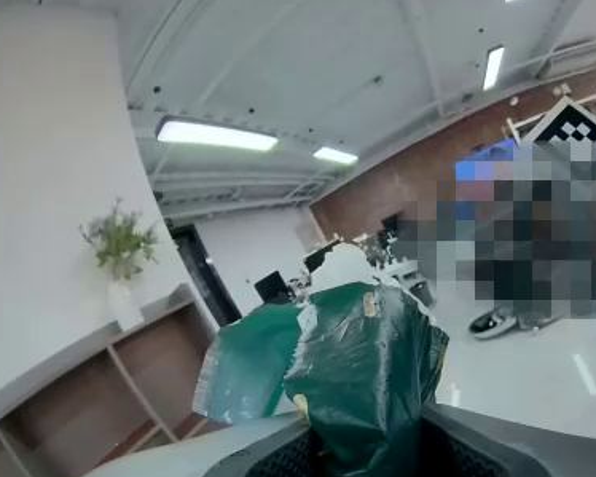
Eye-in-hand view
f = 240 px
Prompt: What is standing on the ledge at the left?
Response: A white vase of greenery

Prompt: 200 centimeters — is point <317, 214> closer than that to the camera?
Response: No.

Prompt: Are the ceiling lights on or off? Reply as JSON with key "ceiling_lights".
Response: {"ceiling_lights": "on"}

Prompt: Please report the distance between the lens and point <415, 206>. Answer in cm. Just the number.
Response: 461

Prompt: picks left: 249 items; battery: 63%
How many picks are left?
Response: 249 items

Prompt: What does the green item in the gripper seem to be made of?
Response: It seems to be made of thin, shiny plastic.

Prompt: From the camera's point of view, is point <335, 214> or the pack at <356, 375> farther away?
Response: point <335, 214>

